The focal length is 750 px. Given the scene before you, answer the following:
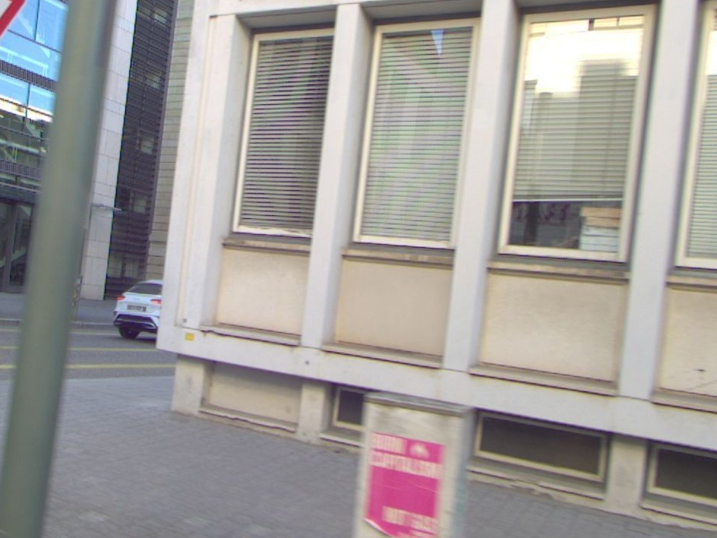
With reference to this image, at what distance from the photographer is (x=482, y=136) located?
20.8 feet

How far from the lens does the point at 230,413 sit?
23.4 ft

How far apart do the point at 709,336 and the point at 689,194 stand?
102 cm

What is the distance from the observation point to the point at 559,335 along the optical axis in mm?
6276

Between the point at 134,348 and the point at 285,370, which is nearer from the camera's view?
the point at 285,370

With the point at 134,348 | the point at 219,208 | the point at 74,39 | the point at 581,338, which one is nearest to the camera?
the point at 74,39

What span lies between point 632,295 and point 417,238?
70.0 inches

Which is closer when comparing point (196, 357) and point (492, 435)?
point (492, 435)

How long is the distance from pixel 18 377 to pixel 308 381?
4.68 m

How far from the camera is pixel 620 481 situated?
5.92 meters

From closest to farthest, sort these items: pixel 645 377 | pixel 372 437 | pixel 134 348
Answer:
pixel 645 377
pixel 372 437
pixel 134 348

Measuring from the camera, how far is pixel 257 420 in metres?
7.03

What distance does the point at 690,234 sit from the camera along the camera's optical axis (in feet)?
19.9

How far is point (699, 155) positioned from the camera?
19.9 ft

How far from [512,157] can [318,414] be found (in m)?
2.71

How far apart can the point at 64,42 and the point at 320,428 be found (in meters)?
4.88

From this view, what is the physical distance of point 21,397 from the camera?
23.9 feet

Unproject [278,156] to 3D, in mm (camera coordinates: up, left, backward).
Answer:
(1108, 839, -7708)

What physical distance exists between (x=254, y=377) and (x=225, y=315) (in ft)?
2.18

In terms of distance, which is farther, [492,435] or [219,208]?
[219,208]

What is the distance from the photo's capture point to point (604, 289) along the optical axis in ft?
20.3

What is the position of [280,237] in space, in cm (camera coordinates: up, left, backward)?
(29, 77, -728)

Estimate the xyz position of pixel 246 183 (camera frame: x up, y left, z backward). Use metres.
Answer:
(0.82, 1.13, -7.47)
